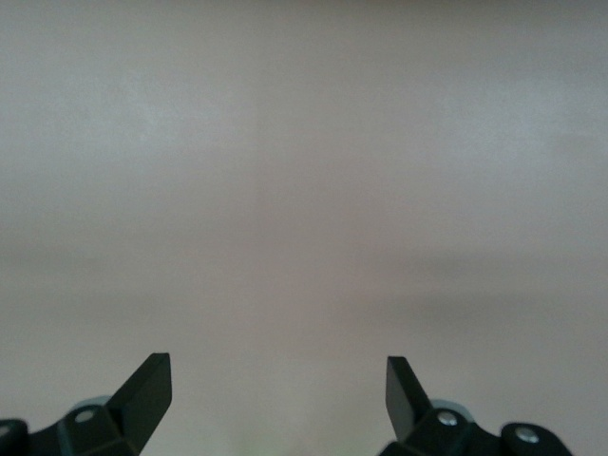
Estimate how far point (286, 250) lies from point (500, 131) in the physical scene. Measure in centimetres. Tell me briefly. I get 39.1cm.
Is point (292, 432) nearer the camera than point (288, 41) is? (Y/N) N.
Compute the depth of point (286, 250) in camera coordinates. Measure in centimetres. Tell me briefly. Point (286, 250) sits about 61.0cm away.
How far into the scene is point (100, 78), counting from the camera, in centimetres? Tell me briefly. The depth is 56.1cm.
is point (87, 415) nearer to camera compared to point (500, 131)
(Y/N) Y.
